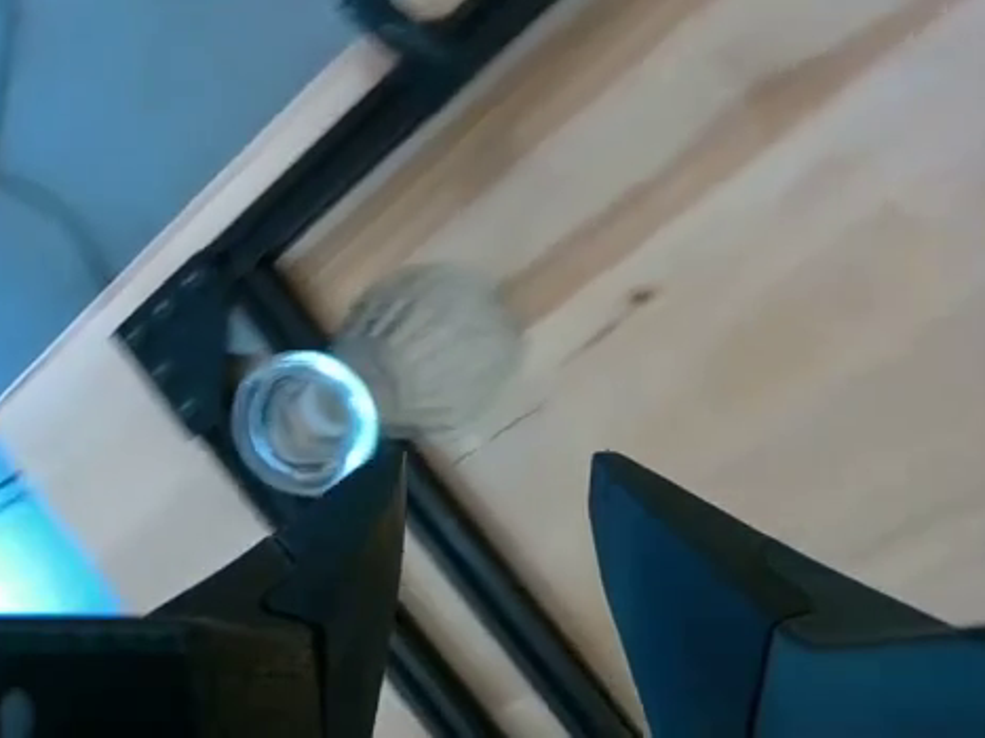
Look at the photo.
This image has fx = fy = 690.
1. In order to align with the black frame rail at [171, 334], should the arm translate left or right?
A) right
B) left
B
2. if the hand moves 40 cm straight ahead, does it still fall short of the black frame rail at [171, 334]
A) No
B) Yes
A
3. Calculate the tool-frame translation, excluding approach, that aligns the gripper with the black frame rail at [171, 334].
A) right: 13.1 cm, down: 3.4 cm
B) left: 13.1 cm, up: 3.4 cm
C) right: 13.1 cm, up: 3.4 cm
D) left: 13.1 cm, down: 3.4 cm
D
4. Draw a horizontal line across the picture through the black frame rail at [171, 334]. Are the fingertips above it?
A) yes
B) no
B
